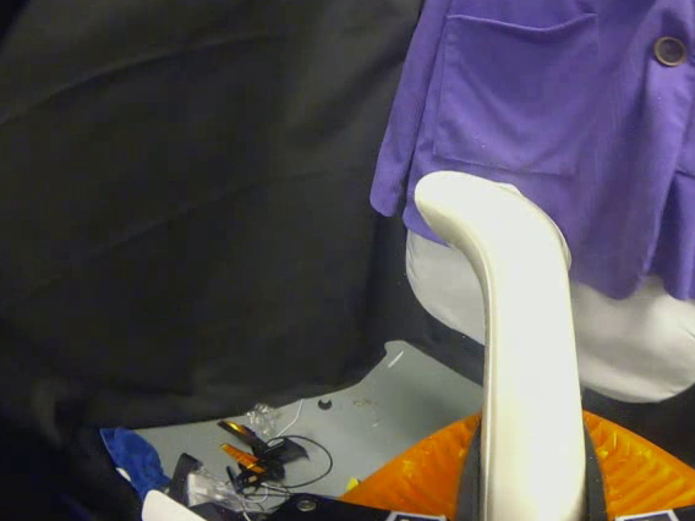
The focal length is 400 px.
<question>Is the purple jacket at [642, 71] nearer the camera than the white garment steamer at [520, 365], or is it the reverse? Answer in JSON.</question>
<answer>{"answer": "white garment steamer"}</answer>
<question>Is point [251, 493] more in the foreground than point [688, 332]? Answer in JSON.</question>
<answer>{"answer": false}</answer>
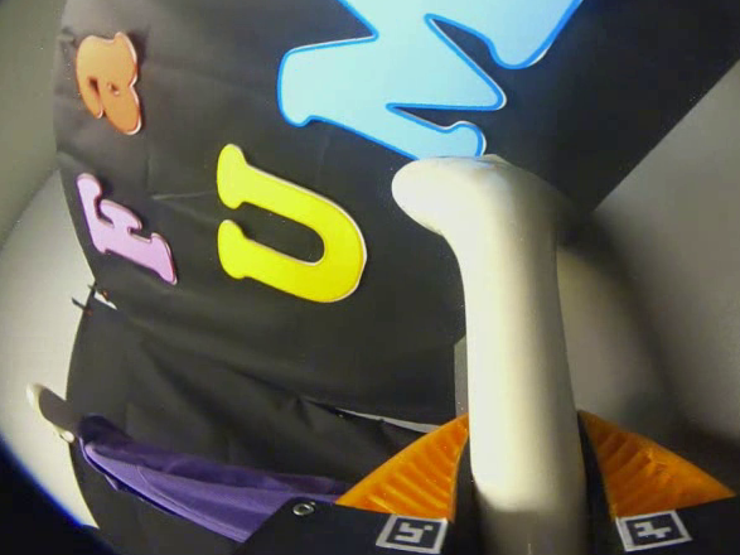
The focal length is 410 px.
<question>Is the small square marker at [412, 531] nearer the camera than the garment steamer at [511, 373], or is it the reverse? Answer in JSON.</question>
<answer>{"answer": "small square marker"}</answer>
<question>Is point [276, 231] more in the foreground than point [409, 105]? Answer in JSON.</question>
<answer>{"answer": false}</answer>
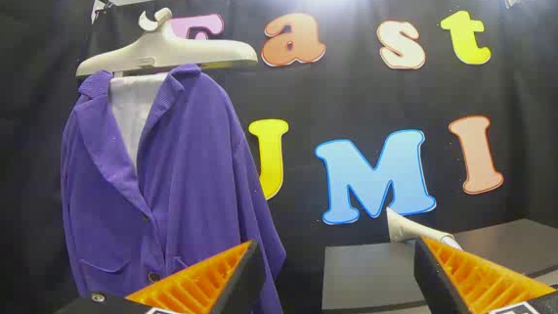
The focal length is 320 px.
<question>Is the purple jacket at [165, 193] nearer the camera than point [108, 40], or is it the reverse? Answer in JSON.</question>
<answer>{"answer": "purple jacket at [165, 193]"}</answer>
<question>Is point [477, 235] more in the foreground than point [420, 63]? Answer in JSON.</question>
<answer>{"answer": true}</answer>
